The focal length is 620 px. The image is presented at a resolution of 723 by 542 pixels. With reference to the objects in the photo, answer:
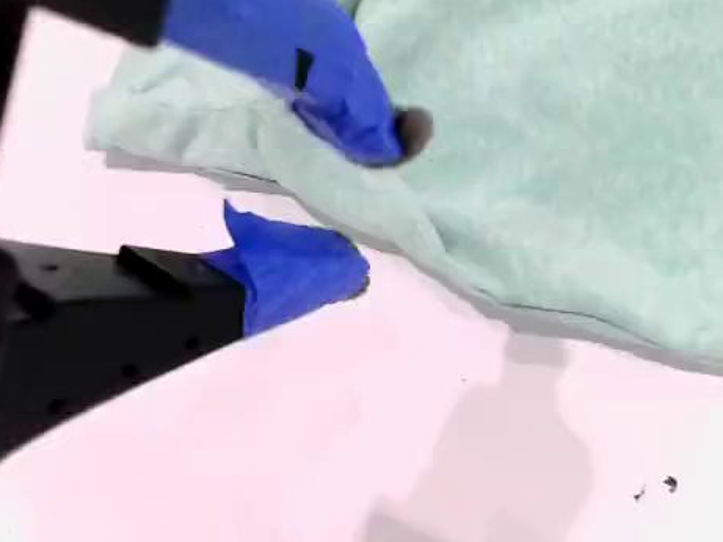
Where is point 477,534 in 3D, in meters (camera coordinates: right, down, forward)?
(0.031, 0.070, 0.159)

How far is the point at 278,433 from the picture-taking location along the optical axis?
0.638ft

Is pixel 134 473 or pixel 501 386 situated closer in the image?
pixel 501 386

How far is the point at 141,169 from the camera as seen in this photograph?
22.5 centimetres

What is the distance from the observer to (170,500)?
0.212 metres

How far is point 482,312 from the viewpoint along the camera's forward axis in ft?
0.551

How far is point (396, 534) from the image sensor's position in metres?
0.171

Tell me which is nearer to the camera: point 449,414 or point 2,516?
point 449,414

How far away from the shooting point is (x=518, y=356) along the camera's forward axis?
161mm

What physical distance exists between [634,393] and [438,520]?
63mm

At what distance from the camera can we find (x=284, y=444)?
193mm

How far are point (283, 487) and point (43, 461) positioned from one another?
0.396 feet

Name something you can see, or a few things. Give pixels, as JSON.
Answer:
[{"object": "tshirt", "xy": [634, 129]}]

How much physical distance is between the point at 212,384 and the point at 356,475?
0.204 ft

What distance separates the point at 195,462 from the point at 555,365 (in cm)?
12.6

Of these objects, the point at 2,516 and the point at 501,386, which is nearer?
the point at 501,386

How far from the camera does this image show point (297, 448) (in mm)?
190

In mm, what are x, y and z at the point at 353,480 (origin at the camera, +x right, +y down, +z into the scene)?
(-2, 62, 180)
